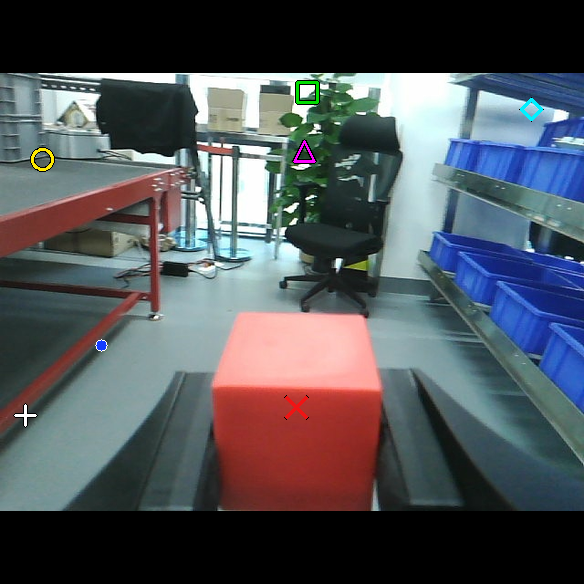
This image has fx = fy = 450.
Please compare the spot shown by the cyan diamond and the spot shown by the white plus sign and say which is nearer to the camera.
The spot shown by the white plus sign is closest.
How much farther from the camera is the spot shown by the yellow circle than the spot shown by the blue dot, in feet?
Something like 1.1 feet.
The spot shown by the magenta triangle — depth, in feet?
I'd say 10.9 feet.
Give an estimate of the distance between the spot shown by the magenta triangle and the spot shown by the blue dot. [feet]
About 6.5 feet apart.
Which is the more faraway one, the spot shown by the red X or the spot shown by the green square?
Probably the spot shown by the green square.
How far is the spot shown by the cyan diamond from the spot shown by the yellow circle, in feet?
About 9.2 feet.
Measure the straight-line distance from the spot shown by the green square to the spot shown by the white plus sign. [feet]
Estimated: 9.5 feet.
